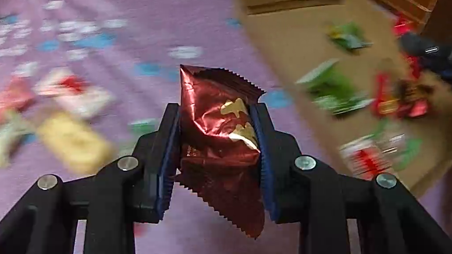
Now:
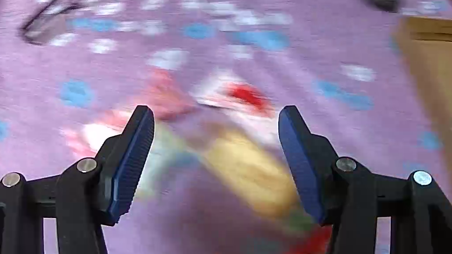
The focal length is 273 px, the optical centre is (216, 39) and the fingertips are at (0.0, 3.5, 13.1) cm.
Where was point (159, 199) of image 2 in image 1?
[7, 165]
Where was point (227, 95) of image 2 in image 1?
[58, 86]
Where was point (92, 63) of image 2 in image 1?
out of view
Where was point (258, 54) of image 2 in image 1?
[91, 53]
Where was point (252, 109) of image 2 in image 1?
[74, 92]
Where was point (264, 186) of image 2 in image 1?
[81, 149]
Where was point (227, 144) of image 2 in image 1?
[55, 121]
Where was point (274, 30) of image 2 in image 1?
[106, 32]
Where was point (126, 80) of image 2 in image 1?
out of view
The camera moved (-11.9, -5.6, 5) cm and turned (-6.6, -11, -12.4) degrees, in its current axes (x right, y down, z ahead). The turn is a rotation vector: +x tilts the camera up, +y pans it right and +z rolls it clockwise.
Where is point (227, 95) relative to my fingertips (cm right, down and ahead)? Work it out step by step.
In image 1: (58, 86)
Lens distortion: too large to triangulate
Estimated depth ≈ 20.7 cm
Right of the camera = (x - centre x) · depth / focal length = (227 - 216) · 20.7 / 273 = 0.8 cm
Down from the camera = (y - centre y) · depth / focal length = (95 - 39) · 20.7 / 273 = 4.2 cm
From the fingertips = (right, down, depth) - fingertips = (0.8, 4.2, 20.7) - (0.0, 3.5, 13.1) = (0.8, 0.7, 7.6) cm
Between the fingers? no
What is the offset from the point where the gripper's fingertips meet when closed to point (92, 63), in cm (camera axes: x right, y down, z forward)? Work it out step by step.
In image 1: out of view, so can't triangulate
Estimated depth ≈ 22.7 cm
Right of the camera ≈ -11.1 cm
Down from the camera ≈ 2.1 cm
From the fingertips = (right, down, depth) - fingertips = (-11.1, 2.1, 22.7) - (0.0, 3.5, 13.1) = (-11.1, -1.4, 9.6) cm
Between the fingers? no
